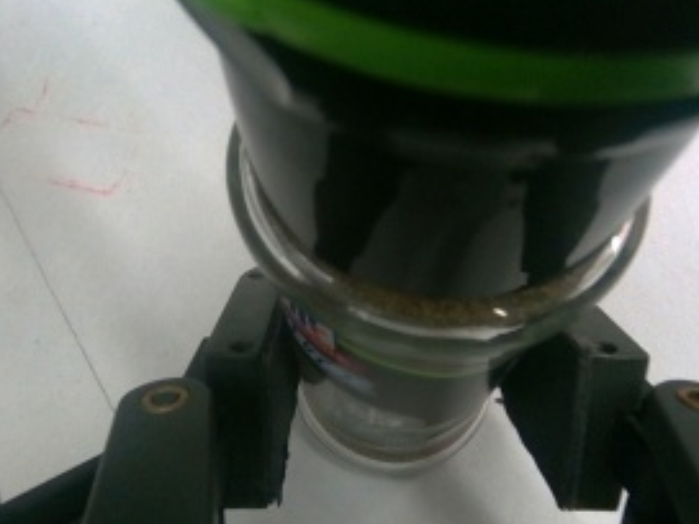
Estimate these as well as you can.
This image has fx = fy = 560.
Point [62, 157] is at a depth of 16cm.
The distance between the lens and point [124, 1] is 19cm.
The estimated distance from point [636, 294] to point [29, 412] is 14cm.
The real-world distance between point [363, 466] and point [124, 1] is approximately 17cm.
